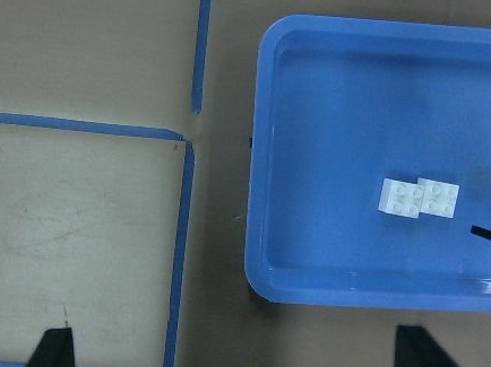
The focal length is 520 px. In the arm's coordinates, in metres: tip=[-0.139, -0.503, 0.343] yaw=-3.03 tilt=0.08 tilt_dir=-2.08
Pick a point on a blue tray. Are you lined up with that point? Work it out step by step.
Blue tray: pixel (368, 102)
Spot straight below the gripper: (194, 187)
Offset right in the image ~ 0.171 m
Offset up in the image ~ 0.081 m
Image right, in the arm's axes = (cos(yaw), sin(yaw)) = (cos(-3.03), sin(-3.03)) = (-0.994, -0.111)
Image up, in the arm's axes = (-sin(yaw), cos(yaw)) = (0.111, -0.994)
Move = offset right * image right + offset up * image up = 0.171 * (-0.994, -0.111) + 0.081 * (0.111, -0.994) = (-0.161, -0.099) m
New position = tip + move = (-0.139, -0.503) + (-0.161, -0.099) = (-0.300, -0.602) m
Length of the move = sqrt((-0.161)**2 + (-0.099)**2) = 0.189 m
Lined up (within 0.02 m)? 0.189 >= 0.02, so no
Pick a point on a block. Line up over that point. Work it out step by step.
Block: pixel (401, 199)
Spot straight below the gripper: (194, 187)
Offset right in the image ~ 0.195 m
Offset up in the image ~ -0.012 m
Image right, in the arm's axes = (cos(yaw), sin(yaw)) = (cos(-3.03), sin(-3.03)) = (-0.994, -0.111)
Image up, in the arm's axes = (-sin(yaw), cos(yaw)) = (0.111, -0.994)
Move = offset right * image right + offset up * image up = 0.195 * (-0.994, -0.111) + (-0.012) * (0.111, -0.994) = (-0.195, -0.010) m
New position = tip + move = (-0.139, -0.503) + (-0.195, -0.010) = (-0.334, -0.513) m
Length of the move = sqrt((-0.195)**2 + (-0.010)**2) = 0.195 m
Lined up before the move (within 0.02 m)? 0.195 >= 0.02, so no
